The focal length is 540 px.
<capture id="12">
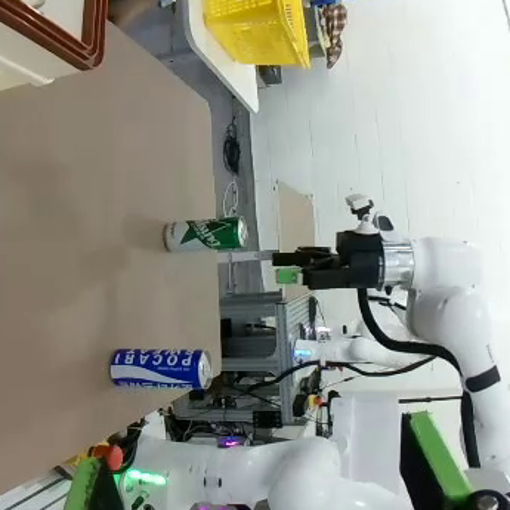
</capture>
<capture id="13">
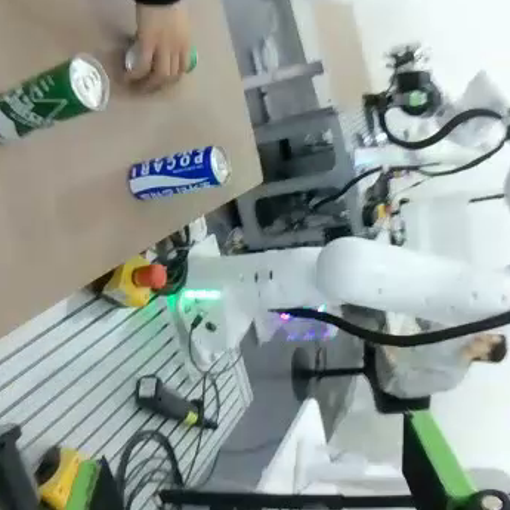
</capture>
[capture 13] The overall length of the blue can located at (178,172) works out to 0.138 metres.
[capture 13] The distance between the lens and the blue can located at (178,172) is 0.672 metres.
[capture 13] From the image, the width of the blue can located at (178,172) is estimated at 0.050 metres.
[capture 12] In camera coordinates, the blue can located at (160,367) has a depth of 0.685 metres.
